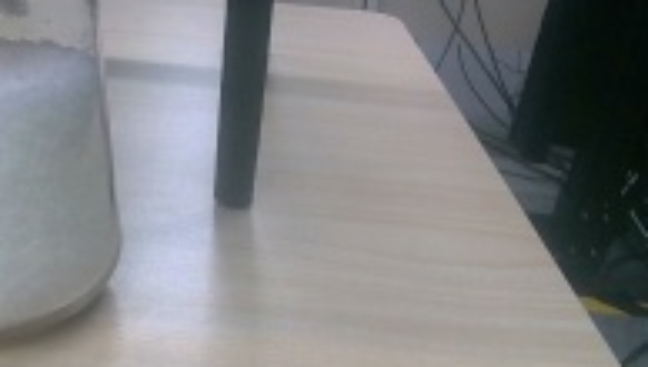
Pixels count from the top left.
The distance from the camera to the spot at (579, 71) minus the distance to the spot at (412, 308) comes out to 1.20 m.
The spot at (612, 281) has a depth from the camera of 1.49 m.
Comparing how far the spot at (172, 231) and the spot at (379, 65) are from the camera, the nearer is the spot at (172, 231).
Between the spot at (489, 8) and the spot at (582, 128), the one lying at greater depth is the spot at (489, 8).
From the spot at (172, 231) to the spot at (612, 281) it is 1.41 m.
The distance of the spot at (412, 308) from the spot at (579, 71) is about 1.31 m.
